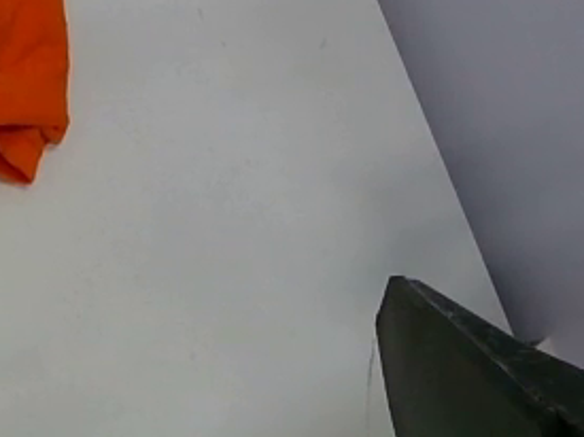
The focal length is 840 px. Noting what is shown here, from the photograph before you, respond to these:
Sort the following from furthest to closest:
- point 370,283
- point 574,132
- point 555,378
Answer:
point 574,132
point 370,283
point 555,378

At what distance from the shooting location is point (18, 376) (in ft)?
1.426

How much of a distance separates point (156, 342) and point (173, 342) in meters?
0.014

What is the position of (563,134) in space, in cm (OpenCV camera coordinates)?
(25.3, -8.0, 82.1)

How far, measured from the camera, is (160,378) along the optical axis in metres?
0.508

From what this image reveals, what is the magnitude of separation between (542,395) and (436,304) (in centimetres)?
3.3

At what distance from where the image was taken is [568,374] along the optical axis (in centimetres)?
10.1

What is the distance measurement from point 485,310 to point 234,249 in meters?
0.329

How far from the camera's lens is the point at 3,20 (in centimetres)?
43.6

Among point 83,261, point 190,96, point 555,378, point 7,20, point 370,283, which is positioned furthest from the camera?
point 370,283

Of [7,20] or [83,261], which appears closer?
[7,20]

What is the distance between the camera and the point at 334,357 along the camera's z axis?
63.6cm

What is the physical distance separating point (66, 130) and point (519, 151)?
49.7 centimetres

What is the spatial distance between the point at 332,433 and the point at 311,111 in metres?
0.264

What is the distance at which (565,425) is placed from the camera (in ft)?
0.276

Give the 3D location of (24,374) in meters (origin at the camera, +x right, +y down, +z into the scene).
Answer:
(-0.144, 0.085, 0.438)

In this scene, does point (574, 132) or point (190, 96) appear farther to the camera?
point (574, 132)

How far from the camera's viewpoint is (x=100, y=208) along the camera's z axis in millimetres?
509

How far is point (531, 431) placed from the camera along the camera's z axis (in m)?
0.089

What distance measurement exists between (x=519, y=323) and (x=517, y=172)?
0.157m

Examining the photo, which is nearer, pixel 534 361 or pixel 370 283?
pixel 534 361

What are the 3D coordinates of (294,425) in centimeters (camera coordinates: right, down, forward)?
(0.0, 14.2, 58.3)

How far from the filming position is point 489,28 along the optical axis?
0.838m
